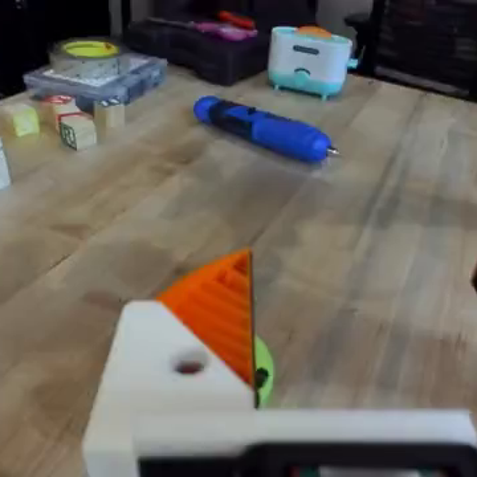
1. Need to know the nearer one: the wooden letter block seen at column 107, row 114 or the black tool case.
The wooden letter block is the nearer one.
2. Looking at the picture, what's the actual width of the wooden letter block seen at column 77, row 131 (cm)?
About 4.2cm.
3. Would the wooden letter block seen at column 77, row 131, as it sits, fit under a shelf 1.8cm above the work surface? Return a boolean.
False
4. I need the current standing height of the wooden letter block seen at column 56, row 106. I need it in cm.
I'd say 3.2cm.
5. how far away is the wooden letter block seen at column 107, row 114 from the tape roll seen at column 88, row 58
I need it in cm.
approx 11.3cm
